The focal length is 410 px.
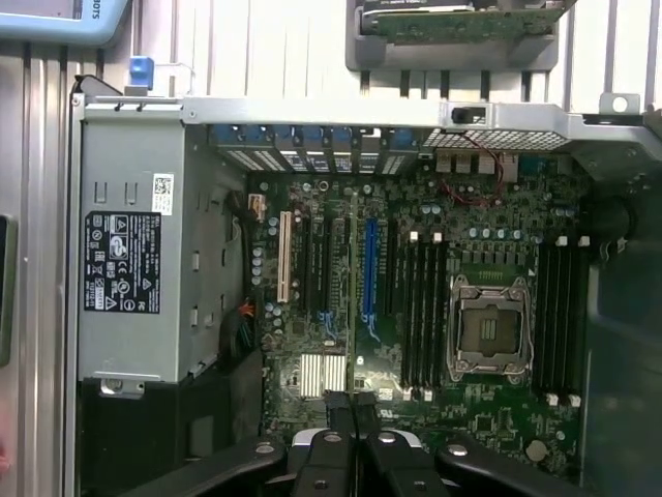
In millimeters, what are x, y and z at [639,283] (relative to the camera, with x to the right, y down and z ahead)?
(242, 23, 315)

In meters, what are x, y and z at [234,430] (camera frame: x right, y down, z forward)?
(-0.070, 0.130, 0.297)

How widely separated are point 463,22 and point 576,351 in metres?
0.314

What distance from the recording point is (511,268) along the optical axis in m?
0.386

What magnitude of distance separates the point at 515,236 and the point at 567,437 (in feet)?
0.658

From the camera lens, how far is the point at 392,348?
394 millimetres

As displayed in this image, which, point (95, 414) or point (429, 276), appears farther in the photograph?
point (429, 276)

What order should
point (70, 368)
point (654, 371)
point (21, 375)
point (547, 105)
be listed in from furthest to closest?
point (21, 375), point (654, 371), point (70, 368), point (547, 105)

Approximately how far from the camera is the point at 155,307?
256 mm

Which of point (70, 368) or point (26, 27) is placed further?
point (26, 27)

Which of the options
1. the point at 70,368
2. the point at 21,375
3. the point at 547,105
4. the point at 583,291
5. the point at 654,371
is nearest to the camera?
the point at 547,105

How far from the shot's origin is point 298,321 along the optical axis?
15.71 inches

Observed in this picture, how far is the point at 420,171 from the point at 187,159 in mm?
219

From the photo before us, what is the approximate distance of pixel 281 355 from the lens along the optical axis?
40.1 cm

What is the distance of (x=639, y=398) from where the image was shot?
31.0cm

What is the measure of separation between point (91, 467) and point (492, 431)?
33.9 cm

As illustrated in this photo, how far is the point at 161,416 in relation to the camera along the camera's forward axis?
256mm

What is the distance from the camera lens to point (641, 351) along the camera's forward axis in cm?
30.9

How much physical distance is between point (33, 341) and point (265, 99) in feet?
1.271

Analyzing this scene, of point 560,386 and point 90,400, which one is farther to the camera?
point 560,386

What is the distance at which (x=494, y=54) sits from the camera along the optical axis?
0.395 metres

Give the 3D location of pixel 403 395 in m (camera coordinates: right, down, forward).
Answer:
(0.070, 0.135, 0.386)

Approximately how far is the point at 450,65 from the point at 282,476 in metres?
0.408
